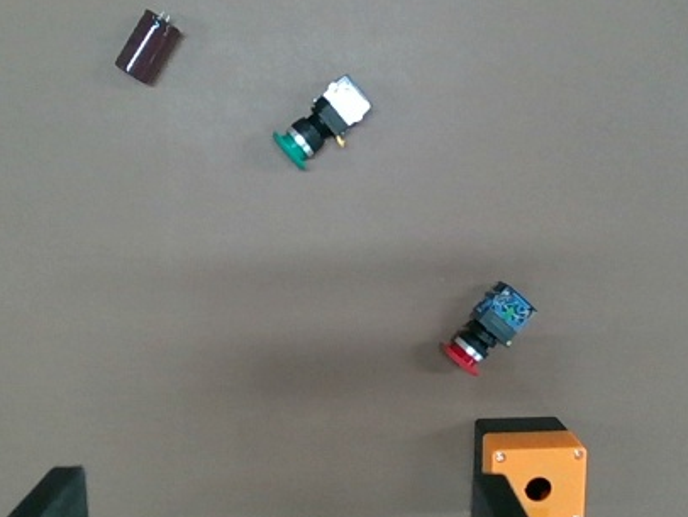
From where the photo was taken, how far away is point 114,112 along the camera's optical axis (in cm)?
53.6

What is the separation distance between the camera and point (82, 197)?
0.547 meters

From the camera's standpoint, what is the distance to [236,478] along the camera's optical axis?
0.594 metres

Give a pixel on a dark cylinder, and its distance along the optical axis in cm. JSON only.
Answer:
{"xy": [148, 46], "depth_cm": 50.4}

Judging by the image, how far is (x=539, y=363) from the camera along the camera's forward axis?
0.584m

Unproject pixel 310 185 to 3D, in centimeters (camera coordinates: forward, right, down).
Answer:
(55.1, -2.8, -6.1)

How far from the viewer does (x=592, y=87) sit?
545 mm

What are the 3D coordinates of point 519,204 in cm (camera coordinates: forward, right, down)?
(55.9, 14.8, -4.6)

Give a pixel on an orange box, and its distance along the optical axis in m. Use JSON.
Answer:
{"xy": [532, 473], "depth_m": 0.538}

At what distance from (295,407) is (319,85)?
0.917 ft

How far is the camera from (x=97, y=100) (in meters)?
0.534

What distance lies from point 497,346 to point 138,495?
351 millimetres

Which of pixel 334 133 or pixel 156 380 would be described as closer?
pixel 334 133

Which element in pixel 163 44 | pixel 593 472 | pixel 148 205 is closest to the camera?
pixel 163 44

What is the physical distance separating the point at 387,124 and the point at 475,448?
295mm

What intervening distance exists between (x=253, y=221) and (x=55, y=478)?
0.423 meters

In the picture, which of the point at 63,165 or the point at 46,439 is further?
the point at 46,439

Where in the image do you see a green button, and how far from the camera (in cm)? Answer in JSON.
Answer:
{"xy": [324, 124], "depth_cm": 52.0}

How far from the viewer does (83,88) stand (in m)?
0.532

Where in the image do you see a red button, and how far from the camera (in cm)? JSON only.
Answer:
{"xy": [485, 329], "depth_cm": 55.7}

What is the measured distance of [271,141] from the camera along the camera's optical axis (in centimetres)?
54.4
